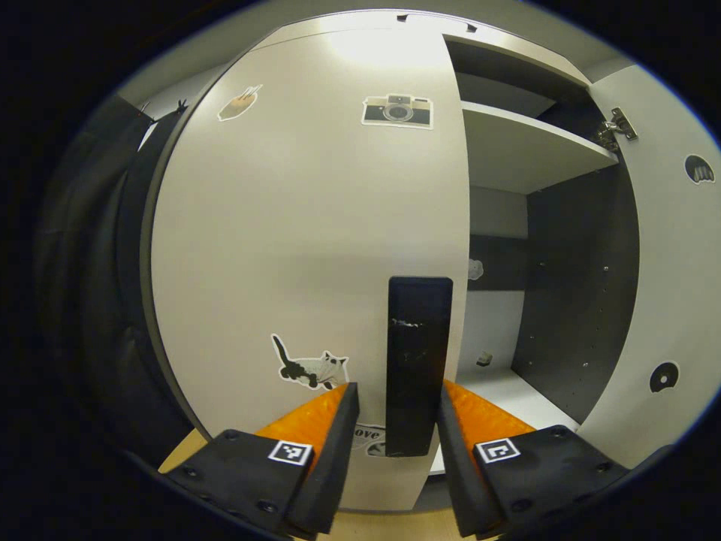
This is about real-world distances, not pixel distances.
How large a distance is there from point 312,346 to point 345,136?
15.3 centimetres

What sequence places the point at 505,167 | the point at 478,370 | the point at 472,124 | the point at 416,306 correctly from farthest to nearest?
the point at 478,370, the point at 505,167, the point at 472,124, the point at 416,306

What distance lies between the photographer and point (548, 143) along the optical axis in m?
0.170

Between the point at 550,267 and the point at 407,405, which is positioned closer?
the point at 407,405

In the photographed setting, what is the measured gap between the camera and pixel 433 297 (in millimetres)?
104

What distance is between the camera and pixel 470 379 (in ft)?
1.255

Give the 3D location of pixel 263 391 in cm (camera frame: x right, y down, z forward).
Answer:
(-7.6, 10.1, 14.9)

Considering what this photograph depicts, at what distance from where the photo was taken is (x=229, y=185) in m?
0.144

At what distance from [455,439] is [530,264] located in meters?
0.436

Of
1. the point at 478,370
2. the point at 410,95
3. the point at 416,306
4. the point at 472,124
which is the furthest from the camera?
the point at 478,370

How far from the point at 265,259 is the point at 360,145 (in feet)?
0.330

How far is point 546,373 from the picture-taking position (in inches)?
11.00

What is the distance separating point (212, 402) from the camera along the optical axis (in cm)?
15.7

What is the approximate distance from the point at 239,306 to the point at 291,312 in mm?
40

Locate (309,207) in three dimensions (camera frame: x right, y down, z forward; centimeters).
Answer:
(-3.1, -4.2, 13.8)

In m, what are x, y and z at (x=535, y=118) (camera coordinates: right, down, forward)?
(0.317, -0.337, 0.272)

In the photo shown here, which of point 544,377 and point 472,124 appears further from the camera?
point 544,377

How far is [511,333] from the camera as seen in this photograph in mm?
403

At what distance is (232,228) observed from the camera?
5.69 inches

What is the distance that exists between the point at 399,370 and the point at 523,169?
34.7 cm

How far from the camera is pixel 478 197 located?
0.403 metres

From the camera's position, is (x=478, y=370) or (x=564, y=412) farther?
(x=478, y=370)

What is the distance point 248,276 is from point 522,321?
0.479 metres
